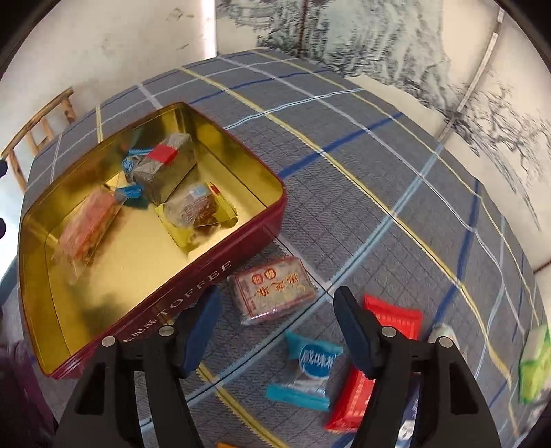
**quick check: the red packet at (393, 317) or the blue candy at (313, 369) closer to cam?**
From the camera's viewpoint, the closer of the red packet at (393, 317) and the blue candy at (313, 369) is the blue candy.

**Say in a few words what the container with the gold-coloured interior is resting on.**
a checked cloth

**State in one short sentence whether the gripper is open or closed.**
The gripper is open.

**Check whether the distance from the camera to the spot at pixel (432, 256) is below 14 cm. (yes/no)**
no

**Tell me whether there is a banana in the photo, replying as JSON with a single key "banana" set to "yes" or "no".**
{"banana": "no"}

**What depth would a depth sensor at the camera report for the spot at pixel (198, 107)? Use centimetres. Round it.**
Measured from the camera, the spot at pixel (198, 107) is 26 cm away.

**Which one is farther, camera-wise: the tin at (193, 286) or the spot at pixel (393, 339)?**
Between the tin at (193, 286) and the spot at pixel (393, 339), the more distant from the lens is the tin at (193, 286).

